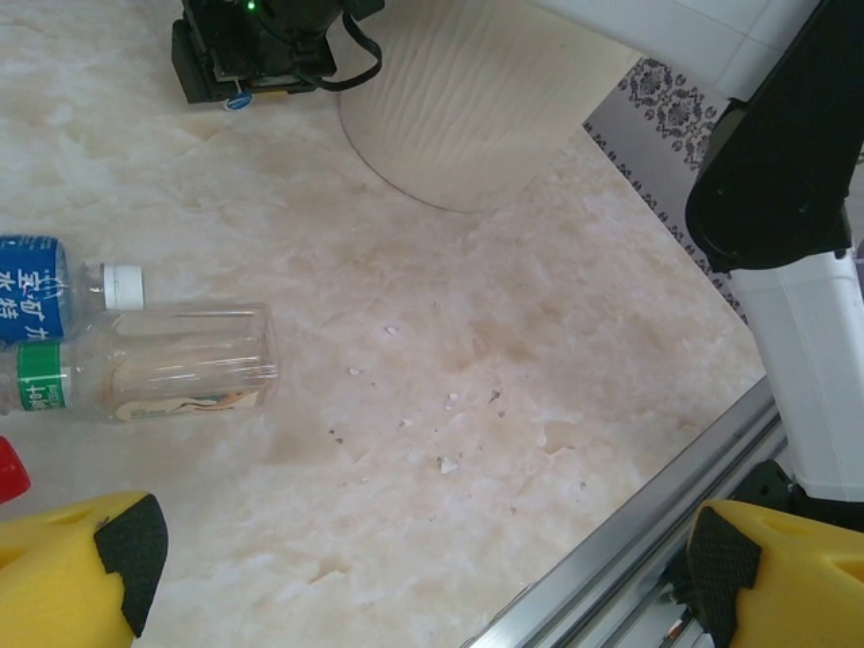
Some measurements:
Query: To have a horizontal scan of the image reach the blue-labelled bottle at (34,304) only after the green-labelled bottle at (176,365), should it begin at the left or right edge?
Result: right
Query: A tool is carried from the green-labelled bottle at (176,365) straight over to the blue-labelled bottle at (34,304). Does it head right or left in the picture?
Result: left
